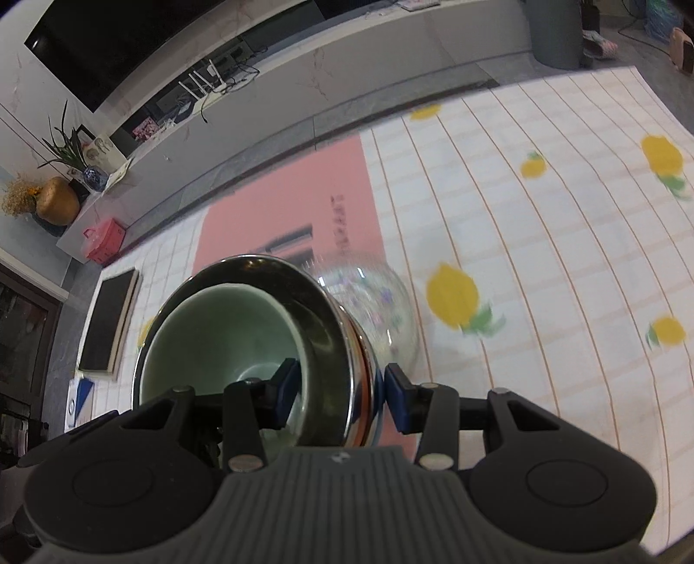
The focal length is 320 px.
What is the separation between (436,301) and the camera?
296 millimetres

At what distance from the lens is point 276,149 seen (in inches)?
52.73

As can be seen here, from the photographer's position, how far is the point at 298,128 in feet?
4.427

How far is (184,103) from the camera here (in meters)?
1.338

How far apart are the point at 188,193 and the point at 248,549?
1791mm

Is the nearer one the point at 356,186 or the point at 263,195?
the point at 356,186

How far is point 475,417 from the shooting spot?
0.087m

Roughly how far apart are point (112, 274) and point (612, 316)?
0.897 meters

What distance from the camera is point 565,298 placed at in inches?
9.56

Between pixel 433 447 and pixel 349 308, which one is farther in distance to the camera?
pixel 349 308

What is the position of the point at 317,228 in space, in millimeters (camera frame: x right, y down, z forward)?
(-32, -80, 401)

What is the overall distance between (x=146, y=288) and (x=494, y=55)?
1.609 m

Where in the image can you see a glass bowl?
(373, 304)

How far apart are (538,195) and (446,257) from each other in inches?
5.11

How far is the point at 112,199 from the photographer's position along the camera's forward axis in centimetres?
153.2

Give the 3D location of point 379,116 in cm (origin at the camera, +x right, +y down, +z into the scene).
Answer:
(14.7, -70.2, 115.4)

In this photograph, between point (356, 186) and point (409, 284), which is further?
point (356, 186)

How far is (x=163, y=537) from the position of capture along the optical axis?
0.109 feet
